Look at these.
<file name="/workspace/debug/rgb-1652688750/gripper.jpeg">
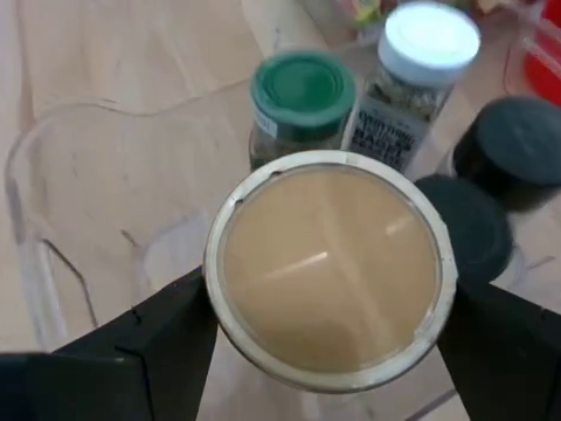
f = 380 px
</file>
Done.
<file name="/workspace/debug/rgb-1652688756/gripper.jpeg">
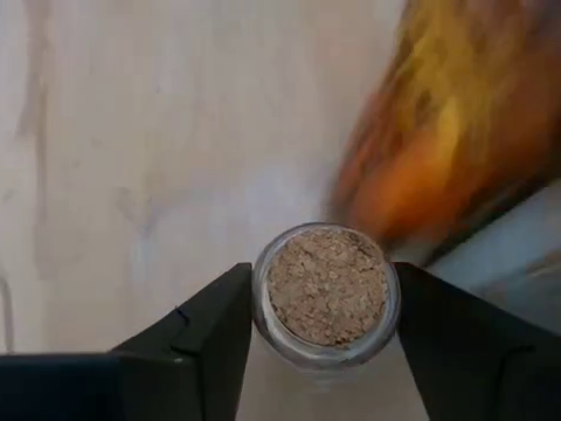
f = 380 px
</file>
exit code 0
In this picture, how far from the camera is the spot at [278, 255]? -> The estimated depth of the spot at [278, 255] from the camera is 10 centimetres.
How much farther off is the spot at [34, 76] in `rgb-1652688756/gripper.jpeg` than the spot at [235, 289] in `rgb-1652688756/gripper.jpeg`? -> Behind the spot at [235, 289] in `rgb-1652688756/gripper.jpeg`, at a greater camera distance, sits the spot at [34, 76] in `rgb-1652688756/gripper.jpeg`, by 10 centimetres.
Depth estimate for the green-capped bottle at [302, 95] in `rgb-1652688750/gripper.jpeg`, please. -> The range from the camera to the green-capped bottle at [302, 95] in `rgb-1652688750/gripper.jpeg` is 16 centimetres.
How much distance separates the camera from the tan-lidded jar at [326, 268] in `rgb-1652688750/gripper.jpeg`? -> The tan-lidded jar at [326, 268] in `rgb-1652688750/gripper.jpeg` lies at roughly 9 centimetres from the camera.
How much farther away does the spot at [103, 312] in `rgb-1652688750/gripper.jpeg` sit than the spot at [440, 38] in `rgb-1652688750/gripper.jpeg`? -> The depth of the spot at [103, 312] in `rgb-1652688750/gripper.jpeg` minus the depth of the spot at [440, 38] in `rgb-1652688750/gripper.jpeg` comes out to 5 centimetres.
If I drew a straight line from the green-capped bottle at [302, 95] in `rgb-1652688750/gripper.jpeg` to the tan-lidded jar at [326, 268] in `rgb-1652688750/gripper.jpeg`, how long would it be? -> Going straight from the green-capped bottle at [302, 95] in `rgb-1652688750/gripper.jpeg` to the tan-lidded jar at [326, 268] in `rgb-1652688750/gripper.jpeg` covers 9 centimetres.
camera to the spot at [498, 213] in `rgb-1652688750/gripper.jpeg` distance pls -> The z-distance from the camera to the spot at [498, 213] in `rgb-1652688750/gripper.jpeg` is 15 centimetres.
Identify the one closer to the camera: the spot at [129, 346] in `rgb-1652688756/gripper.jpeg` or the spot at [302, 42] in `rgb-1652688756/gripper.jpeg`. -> Weighing the spot at [129, 346] in `rgb-1652688756/gripper.jpeg` against the spot at [302, 42] in `rgb-1652688756/gripper.jpeg` for camera distance, the nearer is the spot at [129, 346] in `rgb-1652688756/gripper.jpeg`.
